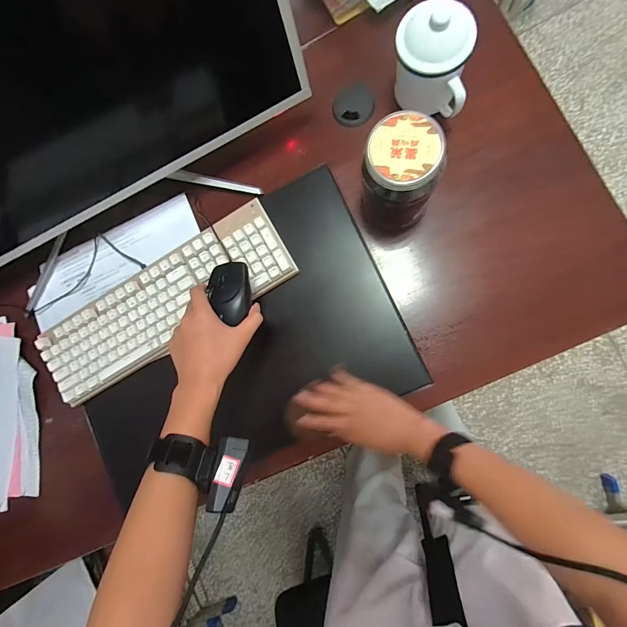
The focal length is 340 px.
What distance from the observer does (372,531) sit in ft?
2.023

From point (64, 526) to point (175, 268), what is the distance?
0.627m

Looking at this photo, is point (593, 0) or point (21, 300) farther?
point (593, 0)

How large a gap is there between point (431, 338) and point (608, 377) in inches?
41.55

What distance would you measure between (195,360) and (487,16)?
0.626m

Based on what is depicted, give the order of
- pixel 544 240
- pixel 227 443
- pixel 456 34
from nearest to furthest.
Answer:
pixel 227 443
pixel 456 34
pixel 544 240

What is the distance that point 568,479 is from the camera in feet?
3.735

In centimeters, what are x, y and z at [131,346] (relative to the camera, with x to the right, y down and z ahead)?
(-28.4, 5.2, 53.6)

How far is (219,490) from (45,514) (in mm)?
633

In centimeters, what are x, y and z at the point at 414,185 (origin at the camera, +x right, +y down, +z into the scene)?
(11.2, -14.1, 37.9)

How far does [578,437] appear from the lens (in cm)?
115.1

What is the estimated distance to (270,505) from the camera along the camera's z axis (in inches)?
50.07

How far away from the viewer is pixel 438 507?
0.396 metres

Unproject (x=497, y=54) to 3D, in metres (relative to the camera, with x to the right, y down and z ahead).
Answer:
(0.266, -0.375, 0.496)

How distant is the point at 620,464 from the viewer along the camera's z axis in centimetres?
112.4

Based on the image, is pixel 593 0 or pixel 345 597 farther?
pixel 593 0

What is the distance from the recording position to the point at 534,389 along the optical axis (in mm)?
1171

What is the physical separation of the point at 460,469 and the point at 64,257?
0.688 meters

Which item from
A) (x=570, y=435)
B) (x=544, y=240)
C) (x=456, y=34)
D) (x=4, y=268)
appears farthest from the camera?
(x=570, y=435)

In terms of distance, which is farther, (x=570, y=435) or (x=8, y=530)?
(x=570, y=435)

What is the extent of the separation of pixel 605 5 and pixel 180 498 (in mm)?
1920

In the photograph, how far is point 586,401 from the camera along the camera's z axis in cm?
115.3

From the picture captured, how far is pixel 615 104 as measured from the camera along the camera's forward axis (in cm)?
117.9
